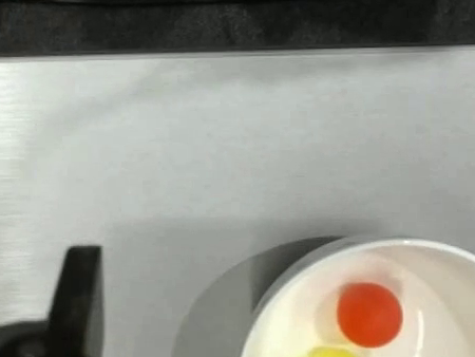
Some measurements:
### To move the orange ball toward the middle of the image, do I slide it left or right?
Left.

### Scanning this image left to right, as in English, would you reach the orange ball before or after the centre?
After.

